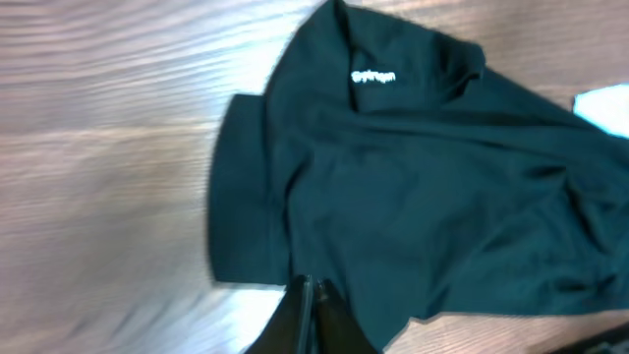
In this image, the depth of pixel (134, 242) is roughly 282 mm.
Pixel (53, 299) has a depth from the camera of 269 mm.
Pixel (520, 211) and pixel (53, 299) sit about 507 mm from each other.
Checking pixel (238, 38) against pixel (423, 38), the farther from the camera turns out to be pixel (423, 38).
